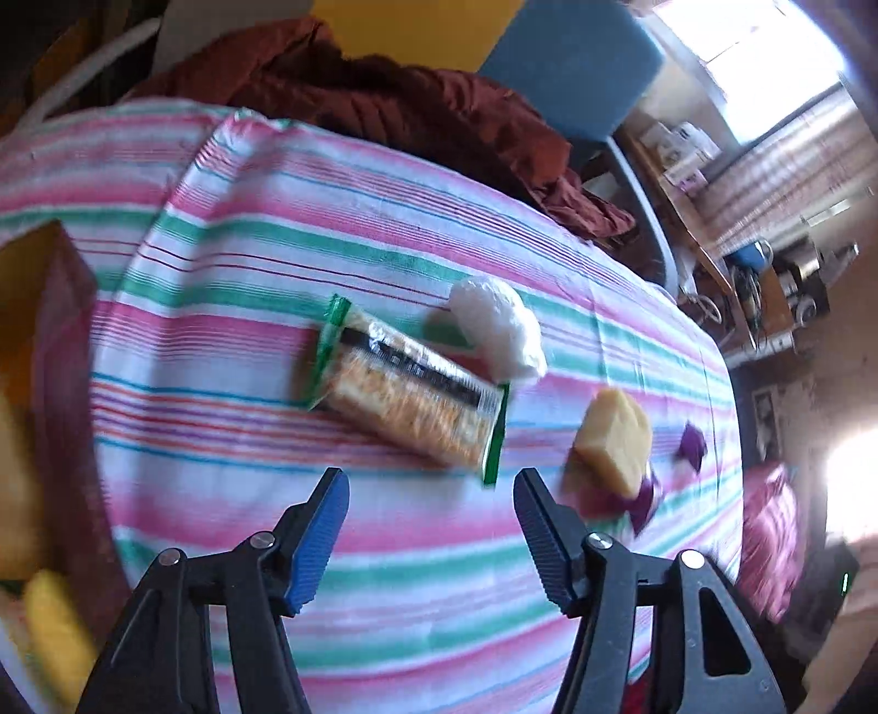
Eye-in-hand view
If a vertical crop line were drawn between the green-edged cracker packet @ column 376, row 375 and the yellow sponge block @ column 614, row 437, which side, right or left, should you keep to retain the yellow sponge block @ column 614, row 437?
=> Right
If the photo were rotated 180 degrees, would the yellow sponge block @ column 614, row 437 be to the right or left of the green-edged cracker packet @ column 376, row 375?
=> Left
